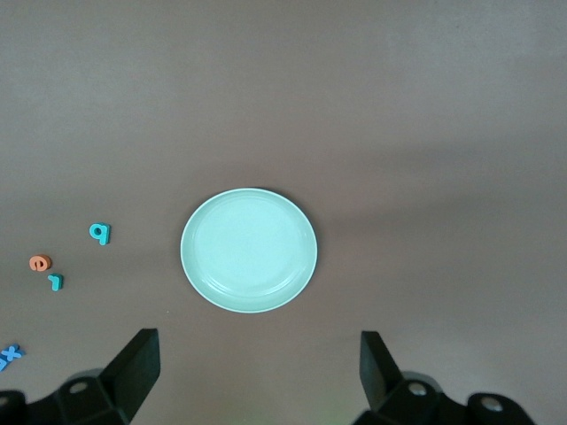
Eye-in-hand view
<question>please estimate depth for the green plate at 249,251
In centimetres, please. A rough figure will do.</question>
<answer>52 centimetres.</answer>
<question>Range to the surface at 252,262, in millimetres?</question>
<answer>528 millimetres.</answer>
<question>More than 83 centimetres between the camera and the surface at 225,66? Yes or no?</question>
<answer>No.</answer>
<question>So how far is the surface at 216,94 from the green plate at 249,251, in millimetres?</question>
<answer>229 millimetres.</answer>
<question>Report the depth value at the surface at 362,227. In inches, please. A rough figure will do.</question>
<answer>21 inches.</answer>
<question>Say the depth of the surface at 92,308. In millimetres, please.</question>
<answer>546 millimetres.</answer>
